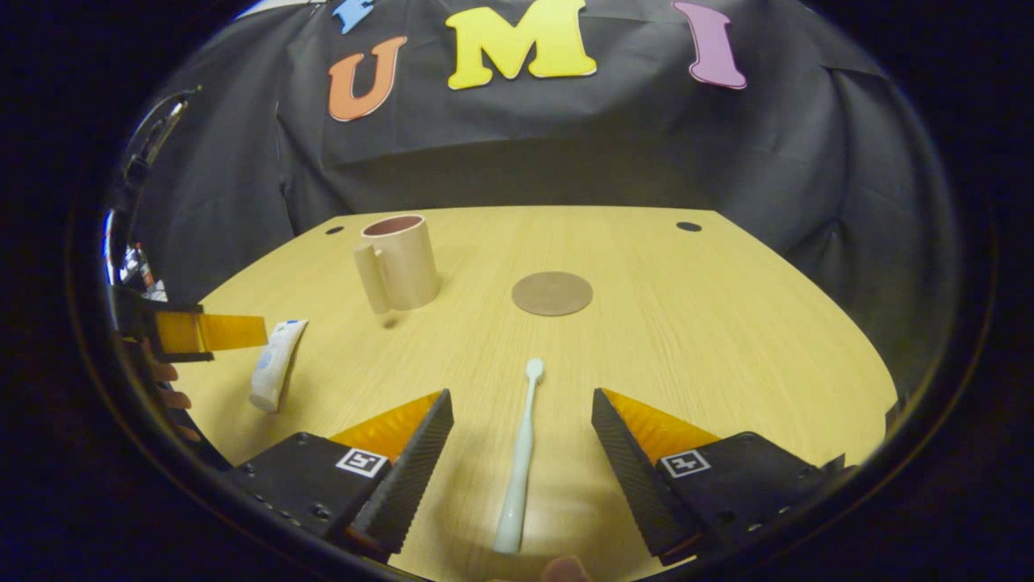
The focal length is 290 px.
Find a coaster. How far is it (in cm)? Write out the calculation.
Location: (553, 292)
Opposite edges: (511, 293), (592, 293)
Span in the image = 592 - 511 = 81 px
True span ~ 9.2 cm
Depth = focal length * true span / span in the image = 290 * 9.2 / 81 = 32.9 cm
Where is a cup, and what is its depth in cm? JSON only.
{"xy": [398, 262], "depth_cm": 27.6}
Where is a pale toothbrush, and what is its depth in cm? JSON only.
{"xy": [518, 461], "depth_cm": 13.3}
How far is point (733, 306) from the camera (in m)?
0.266
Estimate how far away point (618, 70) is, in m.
0.441
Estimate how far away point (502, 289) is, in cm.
33.9
